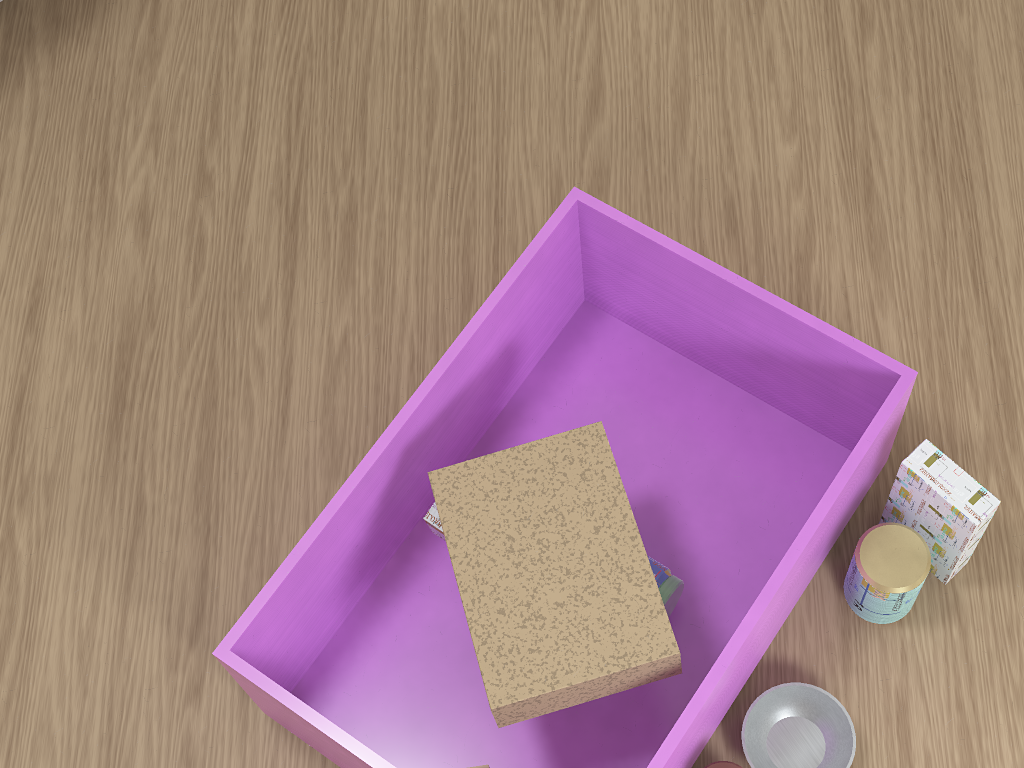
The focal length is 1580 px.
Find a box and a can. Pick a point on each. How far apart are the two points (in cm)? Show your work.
Box: at (940, 507), depth ≈ 153.7 cm
Can: at (886, 572), depth ≈ 155.7 cm
Gap in the image plane ≈ 8.1 cm
Depth gap = 155.7 - 153.7 = 2.0 cm
Straight-line distance = sqrt(gap in the image plane^2 + depth gap^2) = sqrt(8.1^2 + 2.0^2) = 8.3 cm
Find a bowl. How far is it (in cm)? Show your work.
Pixel: (798, 729)
Edges: (743, 725), (853, 725)
Apparent size = 853 - 743 = 110 px
Real size ≈ 10.8 cm
Distance from the camera = focal length * real size / apparent size = 1580 * 10.8 / 110 = 155.1 cm
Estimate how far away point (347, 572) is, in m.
1.62
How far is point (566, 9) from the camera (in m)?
2.03
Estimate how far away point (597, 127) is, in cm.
194.4
